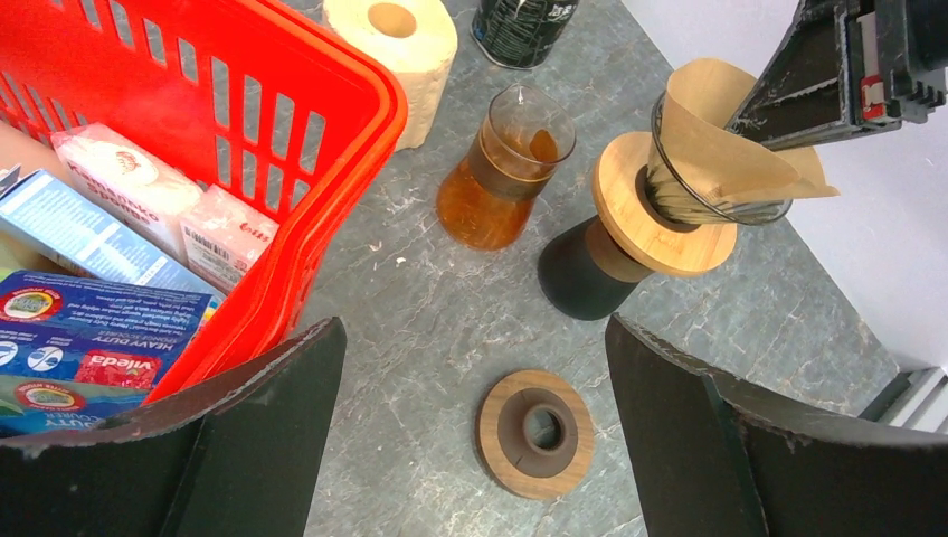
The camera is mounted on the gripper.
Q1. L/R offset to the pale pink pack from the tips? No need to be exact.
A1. left: 5 inches

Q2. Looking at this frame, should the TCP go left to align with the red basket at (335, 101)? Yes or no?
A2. yes

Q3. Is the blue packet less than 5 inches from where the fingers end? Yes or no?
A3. no

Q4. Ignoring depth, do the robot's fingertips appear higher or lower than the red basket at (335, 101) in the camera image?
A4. lower

